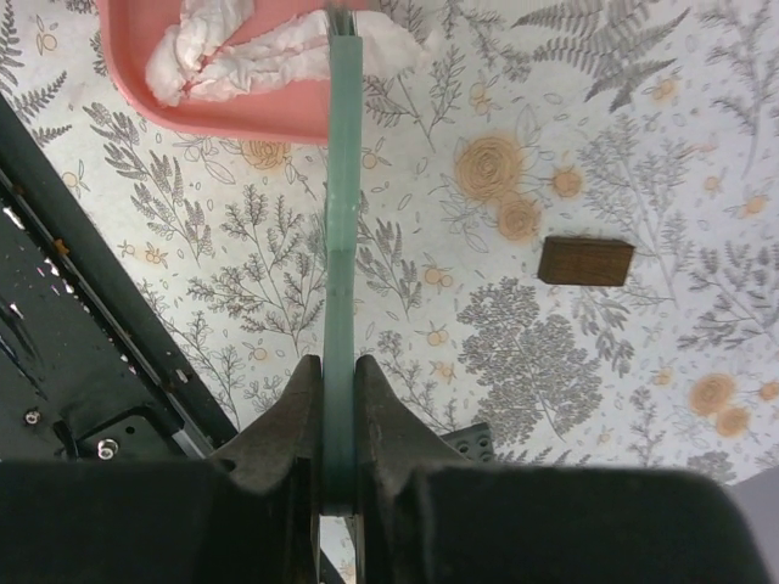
Longest side of the dark brown block at 582,262 — how long? (Unit: inches) Leave out the unit.
2.4
Between the pink dustpan at 281,116 and the dark brown block at 582,262, which is nearer the lens?
pink dustpan
For a two-finger grasp, how wide is the dark brown block at 582,262? (Unit: inches) Leave out the unit.
1.2
